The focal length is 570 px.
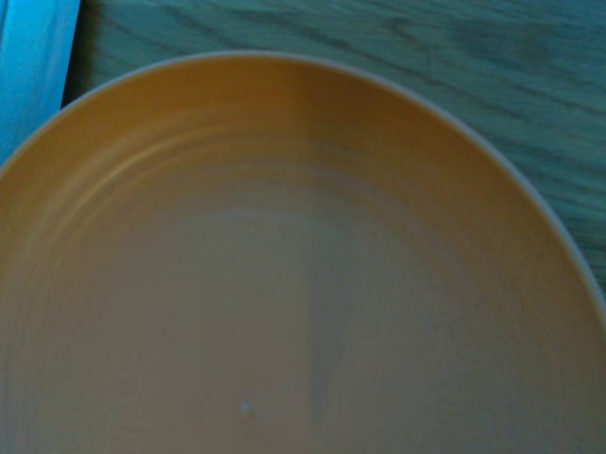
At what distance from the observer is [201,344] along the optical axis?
0.177 meters

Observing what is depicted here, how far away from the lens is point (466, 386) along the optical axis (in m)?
0.158

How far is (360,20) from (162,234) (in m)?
0.094

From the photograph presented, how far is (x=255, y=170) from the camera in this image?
17.9 centimetres

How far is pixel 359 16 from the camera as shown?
182 mm

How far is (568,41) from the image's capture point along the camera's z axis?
6.55 inches

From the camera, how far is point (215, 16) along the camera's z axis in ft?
0.641

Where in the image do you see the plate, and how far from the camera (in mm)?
[285,285], 174 mm

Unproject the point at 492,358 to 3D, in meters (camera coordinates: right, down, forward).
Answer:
(0.050, 0.035, 0.156)

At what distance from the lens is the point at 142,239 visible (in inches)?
7.28

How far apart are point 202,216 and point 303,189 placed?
34mm

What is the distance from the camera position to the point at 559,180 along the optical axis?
0.164 metres

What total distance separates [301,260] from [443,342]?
0.157 ft

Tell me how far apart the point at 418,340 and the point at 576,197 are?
0.199 ft

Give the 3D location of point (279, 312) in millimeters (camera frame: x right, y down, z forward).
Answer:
(-10, 25, 173)
